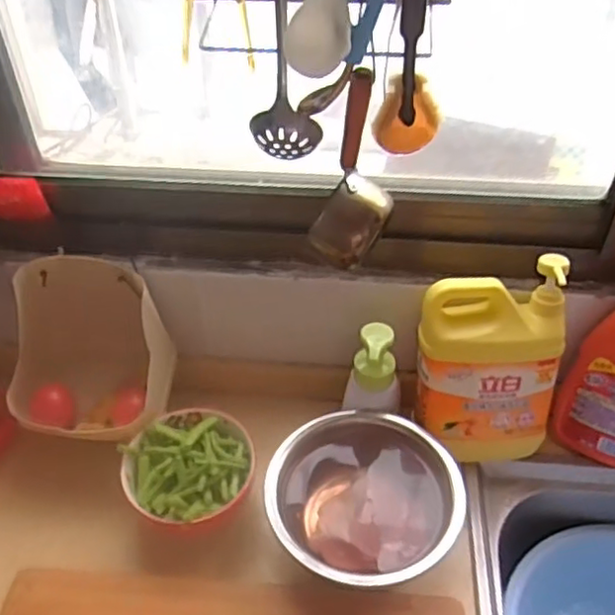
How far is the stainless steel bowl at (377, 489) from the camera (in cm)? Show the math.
Edges: (263, 499), (466, 499)
Physical size ≈ 20.2 cm
Apparent size = 466 − 263 = 203 px
Focal length ≈ 650 px
Distance from the camera = focal length × physical size ÷ apparent size = 650 × 20.2 ÷ 203 = 64.7 cm
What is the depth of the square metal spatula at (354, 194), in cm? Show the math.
Edges: (372, 73), (323, 257)
Physical size ≈ 16.5 cm
Apparent size = √((372 − 323)² + (257 − 73)²) = 190 px
Distance from the camera = focal length × physical size ÷ apparent size = 650 × 16.5 ÷ 190 = 56.4 cm
